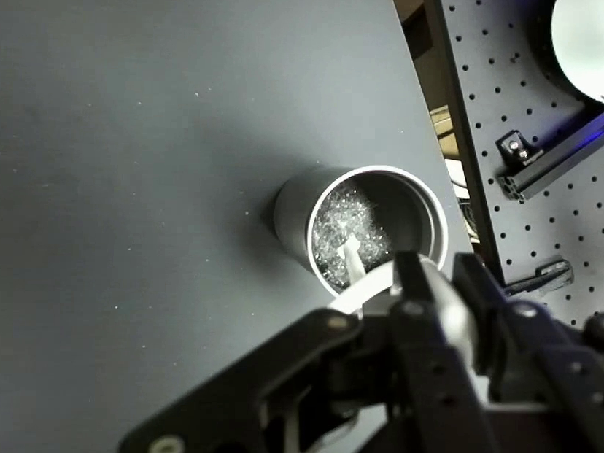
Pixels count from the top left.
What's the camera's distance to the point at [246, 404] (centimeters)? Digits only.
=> 9.4
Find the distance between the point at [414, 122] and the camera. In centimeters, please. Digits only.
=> 54.1
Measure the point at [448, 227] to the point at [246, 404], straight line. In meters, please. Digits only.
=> 0.492
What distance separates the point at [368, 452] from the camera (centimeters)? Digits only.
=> 8.5
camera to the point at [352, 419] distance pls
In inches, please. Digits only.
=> 4.9
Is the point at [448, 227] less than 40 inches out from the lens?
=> yes
